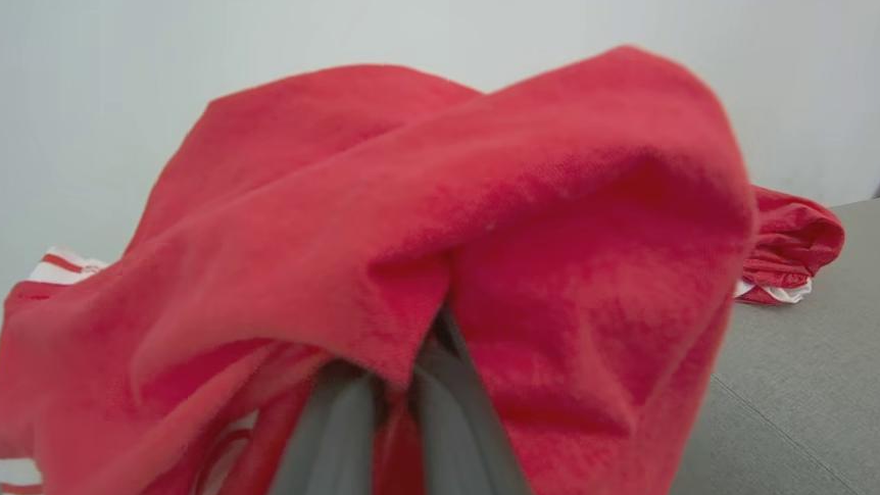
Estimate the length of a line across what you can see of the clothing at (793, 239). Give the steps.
Actual size ≈ 11.5 cm
Edges: (781, 304), (802, 198)
Size in the image = √((802 - 781)² + (304 - 198)²) = 108 px
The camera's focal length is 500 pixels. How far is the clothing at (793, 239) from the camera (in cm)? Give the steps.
Depth = focal length · actual size / size in the image = 500 · 11.5 / 108 = 53.2 cm
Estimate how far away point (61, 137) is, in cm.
52.6
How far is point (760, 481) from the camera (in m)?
0.429
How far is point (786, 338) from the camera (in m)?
0.497
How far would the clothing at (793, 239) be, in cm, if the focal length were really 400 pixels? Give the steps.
Depth = focal length · actual size / size in the image = 400 · 11.5 / 108 = 42.6 cm
